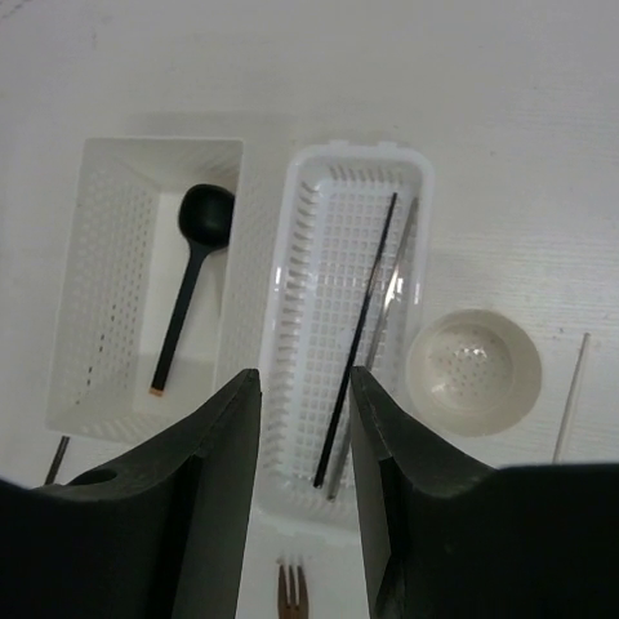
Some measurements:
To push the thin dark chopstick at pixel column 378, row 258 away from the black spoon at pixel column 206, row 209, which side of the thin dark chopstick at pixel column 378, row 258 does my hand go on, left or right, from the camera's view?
Left.
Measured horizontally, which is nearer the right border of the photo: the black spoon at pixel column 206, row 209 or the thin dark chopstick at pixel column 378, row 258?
The thin dark chopstick.
